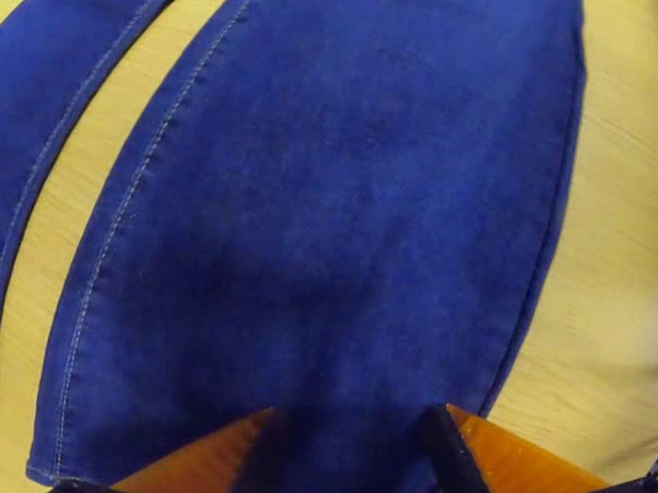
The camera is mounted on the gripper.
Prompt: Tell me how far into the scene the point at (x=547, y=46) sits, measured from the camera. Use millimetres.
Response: 146

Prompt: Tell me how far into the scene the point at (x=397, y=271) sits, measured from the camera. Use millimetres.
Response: 135

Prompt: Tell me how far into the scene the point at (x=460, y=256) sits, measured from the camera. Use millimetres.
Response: 135

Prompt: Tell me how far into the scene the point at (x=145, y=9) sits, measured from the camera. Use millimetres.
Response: 164

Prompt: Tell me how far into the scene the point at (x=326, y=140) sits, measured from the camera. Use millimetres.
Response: 142

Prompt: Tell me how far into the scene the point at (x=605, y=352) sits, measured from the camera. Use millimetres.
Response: 124

